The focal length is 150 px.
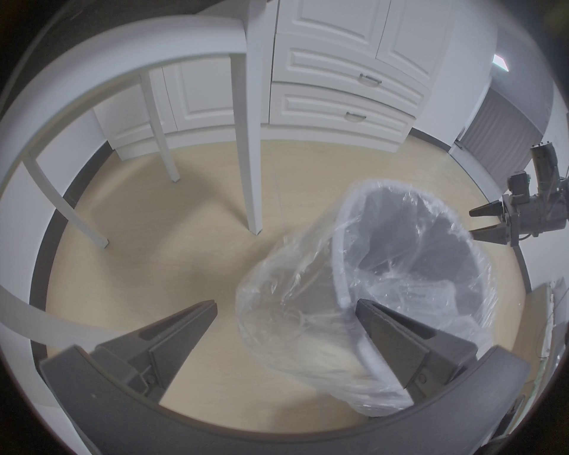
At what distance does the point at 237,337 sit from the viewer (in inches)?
9.93

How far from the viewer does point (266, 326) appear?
26.4cm

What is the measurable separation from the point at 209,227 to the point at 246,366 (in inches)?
12.94

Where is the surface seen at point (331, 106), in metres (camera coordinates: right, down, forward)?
(0.205, -0.526, 0.539)

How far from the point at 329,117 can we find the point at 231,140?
0.463m

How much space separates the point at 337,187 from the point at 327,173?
80mm

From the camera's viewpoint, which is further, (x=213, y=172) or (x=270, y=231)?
(x=213, y=172)

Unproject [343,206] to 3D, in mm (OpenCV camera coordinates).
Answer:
(55, -21, 136)

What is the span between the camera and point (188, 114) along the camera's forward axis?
47.1 cm

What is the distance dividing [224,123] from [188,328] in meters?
0.724

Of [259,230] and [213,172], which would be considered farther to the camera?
[213,172]

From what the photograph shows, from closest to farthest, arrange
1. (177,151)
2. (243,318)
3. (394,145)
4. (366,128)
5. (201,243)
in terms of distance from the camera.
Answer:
1. (243,318)
2. (201,243)
3. (177,151)
4. (366,128)
5. (394,145)

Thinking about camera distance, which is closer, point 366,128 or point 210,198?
point 210,198

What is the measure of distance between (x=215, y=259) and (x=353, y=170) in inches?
23.95

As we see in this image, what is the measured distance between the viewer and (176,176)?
451mm

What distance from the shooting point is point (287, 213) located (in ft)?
1.404

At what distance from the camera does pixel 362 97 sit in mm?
495

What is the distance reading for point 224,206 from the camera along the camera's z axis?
418mm

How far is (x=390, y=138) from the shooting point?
2.229 ft

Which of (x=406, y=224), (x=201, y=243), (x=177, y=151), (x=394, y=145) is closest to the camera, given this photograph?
(x=406, y=224)

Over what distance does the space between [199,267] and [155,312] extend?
0.146 m

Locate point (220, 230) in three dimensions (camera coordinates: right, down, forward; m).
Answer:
(-0.163, 0.007, 0.373)

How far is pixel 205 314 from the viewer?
7.8 cm
